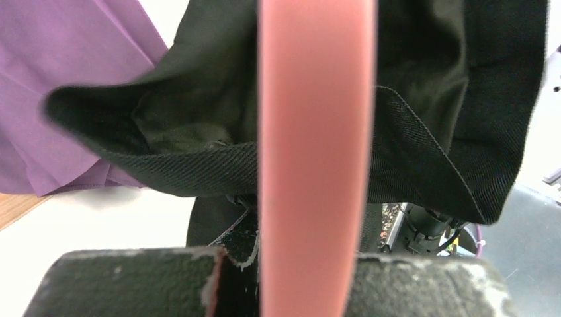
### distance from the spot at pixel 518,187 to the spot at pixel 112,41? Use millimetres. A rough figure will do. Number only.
791

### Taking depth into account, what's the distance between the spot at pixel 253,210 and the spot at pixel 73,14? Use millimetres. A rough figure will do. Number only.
252

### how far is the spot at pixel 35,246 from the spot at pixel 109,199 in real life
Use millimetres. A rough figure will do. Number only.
111

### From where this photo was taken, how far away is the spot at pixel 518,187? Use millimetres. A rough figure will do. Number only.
629

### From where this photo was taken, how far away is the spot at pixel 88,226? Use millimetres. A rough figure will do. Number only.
443

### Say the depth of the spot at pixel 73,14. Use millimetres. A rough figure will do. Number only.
237

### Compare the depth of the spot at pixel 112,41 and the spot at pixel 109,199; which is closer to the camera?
spot at pixel 112,41

